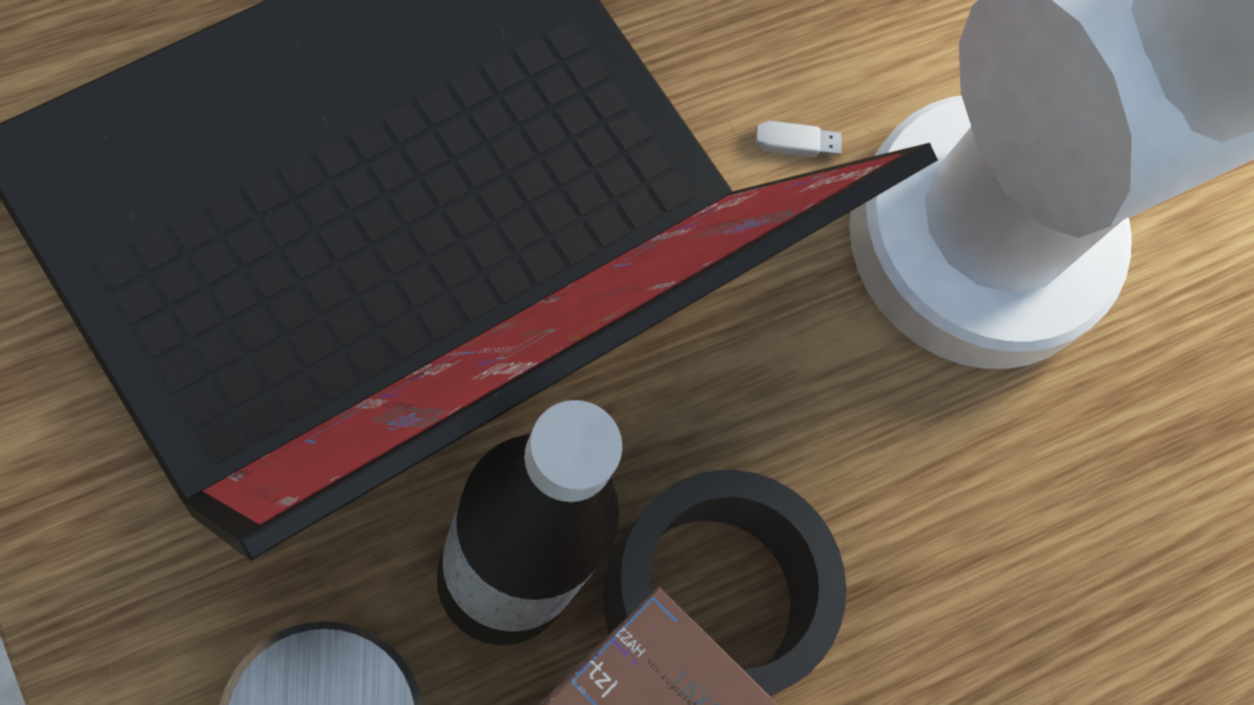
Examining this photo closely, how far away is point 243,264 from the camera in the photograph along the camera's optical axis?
2.507 feet

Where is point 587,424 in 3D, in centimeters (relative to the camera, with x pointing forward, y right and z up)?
(53.8, -1.3, -2.3)

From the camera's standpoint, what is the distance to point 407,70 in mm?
811

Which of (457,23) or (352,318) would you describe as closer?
(352,318)

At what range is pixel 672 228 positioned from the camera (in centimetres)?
79.2

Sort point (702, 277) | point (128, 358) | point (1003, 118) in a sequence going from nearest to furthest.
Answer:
1. point (702, 277)
2. point (1003, 118)
3. point (128, 358)

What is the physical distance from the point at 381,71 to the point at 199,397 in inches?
7.32

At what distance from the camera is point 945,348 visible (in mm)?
810

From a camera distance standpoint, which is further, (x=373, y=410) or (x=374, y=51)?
(x=374, y=51)

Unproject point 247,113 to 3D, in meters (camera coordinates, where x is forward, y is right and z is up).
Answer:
(0.789, -0.182, 0.115)

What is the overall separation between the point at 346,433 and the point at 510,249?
0.516 ft

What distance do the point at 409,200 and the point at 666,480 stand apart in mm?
181

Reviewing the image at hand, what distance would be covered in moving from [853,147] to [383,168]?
9.58 inches

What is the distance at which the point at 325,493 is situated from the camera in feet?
1.845

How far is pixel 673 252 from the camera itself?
70.7 cm

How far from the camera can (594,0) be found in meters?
0.842

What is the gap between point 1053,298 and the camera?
0.807m
